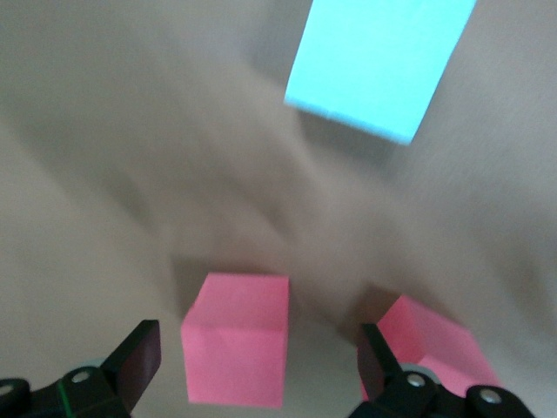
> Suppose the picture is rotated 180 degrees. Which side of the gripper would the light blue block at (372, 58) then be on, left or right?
left
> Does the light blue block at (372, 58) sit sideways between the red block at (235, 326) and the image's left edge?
no
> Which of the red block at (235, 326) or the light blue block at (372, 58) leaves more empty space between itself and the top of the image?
the red block
